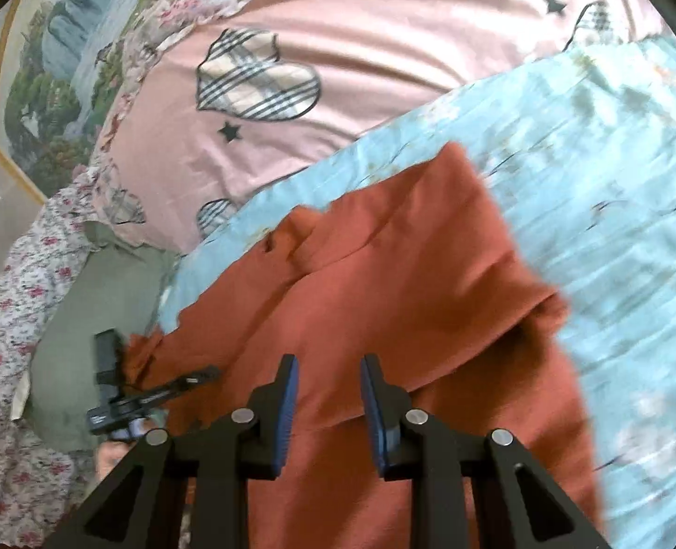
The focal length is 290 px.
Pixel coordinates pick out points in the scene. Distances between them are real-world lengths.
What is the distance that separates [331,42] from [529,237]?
345mm

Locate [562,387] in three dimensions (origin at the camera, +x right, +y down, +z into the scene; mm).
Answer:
(117, 56, 106)

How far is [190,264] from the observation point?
1.942 feet

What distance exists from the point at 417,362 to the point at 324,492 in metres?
0.12

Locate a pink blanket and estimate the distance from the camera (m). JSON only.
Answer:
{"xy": [377, 52], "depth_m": 0.301}

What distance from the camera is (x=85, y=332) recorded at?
46.4 centimetres

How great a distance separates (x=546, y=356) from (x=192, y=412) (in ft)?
1.26

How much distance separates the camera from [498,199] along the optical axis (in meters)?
0.22

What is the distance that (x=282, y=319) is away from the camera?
28.8cm

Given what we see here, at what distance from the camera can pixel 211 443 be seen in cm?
6.2

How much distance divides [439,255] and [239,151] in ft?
1.26

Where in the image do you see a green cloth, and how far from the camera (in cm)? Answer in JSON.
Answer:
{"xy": [97, 318], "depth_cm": 49.7}

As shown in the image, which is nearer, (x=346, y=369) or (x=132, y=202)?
(x=346, y=369)

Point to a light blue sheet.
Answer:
(610,192)

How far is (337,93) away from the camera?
354 mm

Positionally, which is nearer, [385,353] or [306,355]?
[385,353]

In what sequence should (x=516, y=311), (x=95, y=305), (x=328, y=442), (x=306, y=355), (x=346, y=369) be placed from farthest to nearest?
1. (x=95, y=305)
2. (x=306, y=355)
3. (x=346, y=369)
4. (x=328, y=442)
5. (x=516, y=311)

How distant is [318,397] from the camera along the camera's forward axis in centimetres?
23.1

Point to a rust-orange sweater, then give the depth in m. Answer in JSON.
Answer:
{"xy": [377, 308], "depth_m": 0.242}

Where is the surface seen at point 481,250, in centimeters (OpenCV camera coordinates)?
(10.5, -1.9, 19.1)

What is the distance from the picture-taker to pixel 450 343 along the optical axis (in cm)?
16.9
